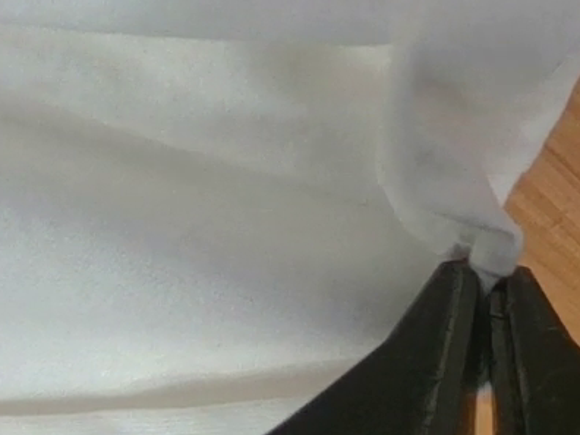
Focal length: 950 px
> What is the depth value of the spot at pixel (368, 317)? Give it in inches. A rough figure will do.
roughly 7 in
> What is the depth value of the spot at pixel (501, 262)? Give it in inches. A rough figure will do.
roughly 6 in
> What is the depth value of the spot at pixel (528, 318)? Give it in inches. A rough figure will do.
roughly 4 in
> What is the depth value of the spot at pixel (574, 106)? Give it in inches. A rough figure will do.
roughly 7 in
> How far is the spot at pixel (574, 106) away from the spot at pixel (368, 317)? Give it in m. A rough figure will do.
roughly 0.06 m
